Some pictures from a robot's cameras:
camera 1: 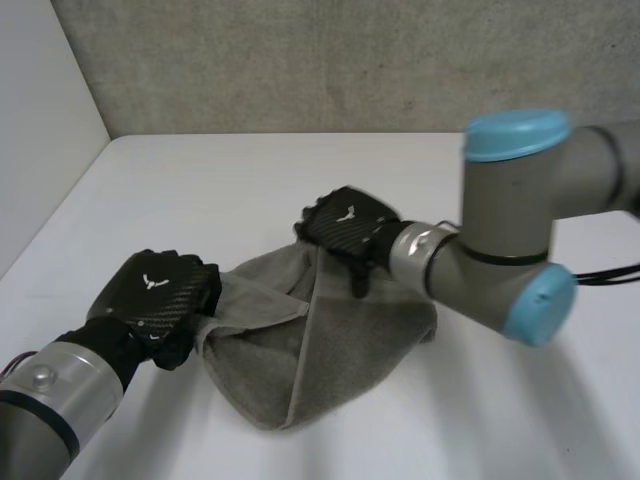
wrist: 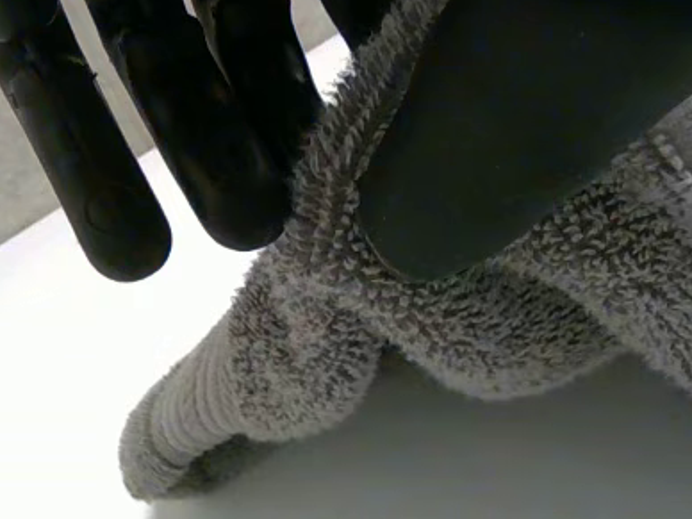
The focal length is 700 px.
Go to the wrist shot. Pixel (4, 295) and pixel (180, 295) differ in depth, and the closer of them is pixel (180, 295).
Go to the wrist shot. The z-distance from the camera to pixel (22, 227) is 733 millimeters.
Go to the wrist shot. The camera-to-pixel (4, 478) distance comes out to 372 millimeters.
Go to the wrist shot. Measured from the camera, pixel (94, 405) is 396 millimeters away.
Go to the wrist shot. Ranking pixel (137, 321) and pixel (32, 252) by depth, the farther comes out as pixel (32, 252).
